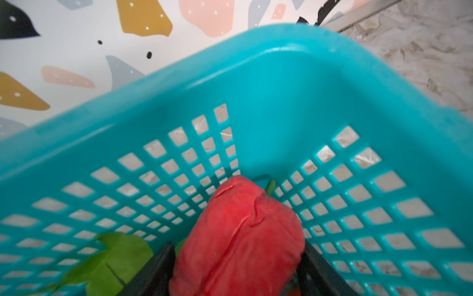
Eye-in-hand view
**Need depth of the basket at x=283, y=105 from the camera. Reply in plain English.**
8.3 cm or so.

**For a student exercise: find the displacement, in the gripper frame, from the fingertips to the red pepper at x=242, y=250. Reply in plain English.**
Go 0.4 cm right, 2.1 cm up and 1.4 cm back.

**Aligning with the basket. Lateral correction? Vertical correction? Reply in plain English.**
You'd go 2.6 cm right and 7.1 cm up.

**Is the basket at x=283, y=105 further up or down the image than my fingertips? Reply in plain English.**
The basket at x=283, y=105 is further up in the image.

